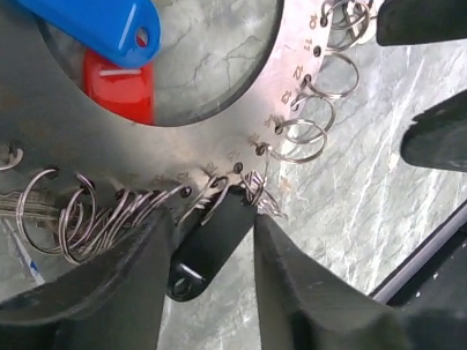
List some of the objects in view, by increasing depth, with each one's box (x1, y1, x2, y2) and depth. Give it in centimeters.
1. silver key ring: [15, 167, 60, 255], 12.2 cm
2. red key tag: [83, 50, 154, 125], 13.2 cm

